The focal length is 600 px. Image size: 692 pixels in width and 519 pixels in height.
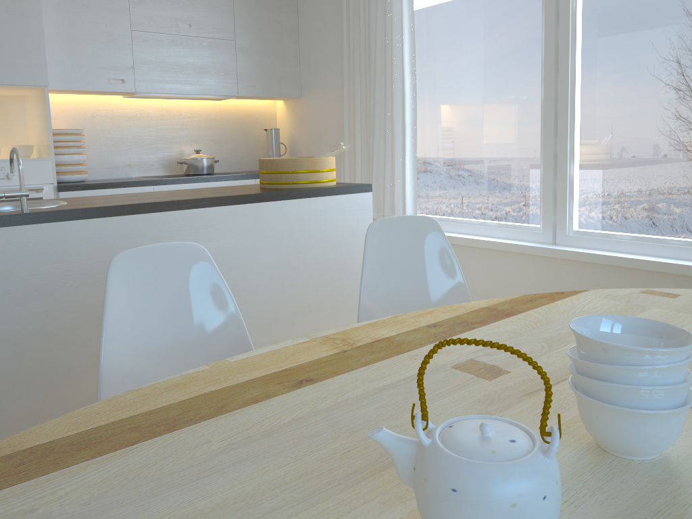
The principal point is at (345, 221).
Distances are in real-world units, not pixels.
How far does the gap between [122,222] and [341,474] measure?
1648 millimetres

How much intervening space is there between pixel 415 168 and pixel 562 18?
130 cm

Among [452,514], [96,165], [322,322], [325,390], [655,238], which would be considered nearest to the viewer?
[452,514]

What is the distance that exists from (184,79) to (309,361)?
3636 mm

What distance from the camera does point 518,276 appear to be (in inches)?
139

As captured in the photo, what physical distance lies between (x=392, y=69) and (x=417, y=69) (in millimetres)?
197

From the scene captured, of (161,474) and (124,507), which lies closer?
(124,507)

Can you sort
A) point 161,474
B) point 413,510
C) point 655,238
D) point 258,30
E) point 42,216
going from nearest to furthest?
1. point 413,510
2. point 161,474
3. point 42,216
4. point 655,238
5. point 258,30

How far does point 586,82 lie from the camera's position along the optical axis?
319cm

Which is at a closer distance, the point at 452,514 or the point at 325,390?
the point at 452,514

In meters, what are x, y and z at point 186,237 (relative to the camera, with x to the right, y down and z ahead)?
(-0.62, 0.06, 2.32)

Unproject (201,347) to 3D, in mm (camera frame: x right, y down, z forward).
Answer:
(-376, 328, 1560)

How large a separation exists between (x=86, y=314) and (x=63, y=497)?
1.50m

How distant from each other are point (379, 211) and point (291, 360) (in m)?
3.10

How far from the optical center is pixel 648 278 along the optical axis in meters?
2.95

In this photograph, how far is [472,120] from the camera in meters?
3.79

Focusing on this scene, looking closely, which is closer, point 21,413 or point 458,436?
point 458,436

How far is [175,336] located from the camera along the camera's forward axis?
1.53 m

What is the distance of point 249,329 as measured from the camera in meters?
2.53

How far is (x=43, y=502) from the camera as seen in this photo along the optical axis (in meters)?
0.71

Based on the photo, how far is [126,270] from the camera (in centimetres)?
147

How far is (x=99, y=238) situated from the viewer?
2.11m

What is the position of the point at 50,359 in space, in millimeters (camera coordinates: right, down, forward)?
(-1005, 467, 2034)
